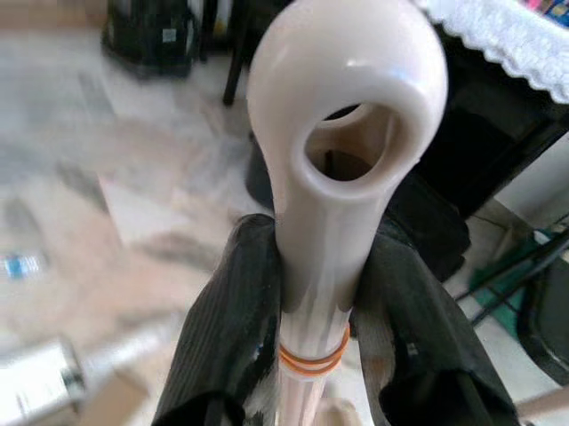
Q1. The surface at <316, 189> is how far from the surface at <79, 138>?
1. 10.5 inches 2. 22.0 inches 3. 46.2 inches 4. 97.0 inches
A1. 3

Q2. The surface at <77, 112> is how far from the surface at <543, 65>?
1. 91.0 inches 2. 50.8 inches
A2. 2

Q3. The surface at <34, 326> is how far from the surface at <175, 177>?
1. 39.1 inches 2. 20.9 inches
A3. 2

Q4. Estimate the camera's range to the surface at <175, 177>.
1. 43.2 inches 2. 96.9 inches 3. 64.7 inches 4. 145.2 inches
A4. 1

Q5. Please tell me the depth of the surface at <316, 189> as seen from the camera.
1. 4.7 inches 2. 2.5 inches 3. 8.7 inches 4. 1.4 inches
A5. 2

